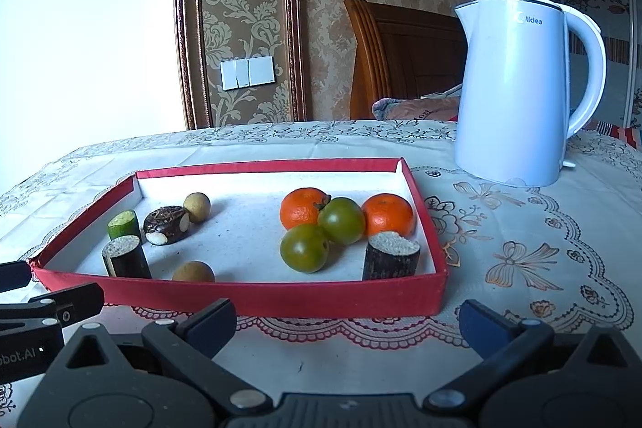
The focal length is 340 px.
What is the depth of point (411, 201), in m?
0.30
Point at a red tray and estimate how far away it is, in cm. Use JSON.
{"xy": [276, 297], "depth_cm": 18.5}
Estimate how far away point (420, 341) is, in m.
0.18
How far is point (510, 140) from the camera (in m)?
0.35
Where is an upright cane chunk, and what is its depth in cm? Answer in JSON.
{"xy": [390, 256], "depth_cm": 19.8}
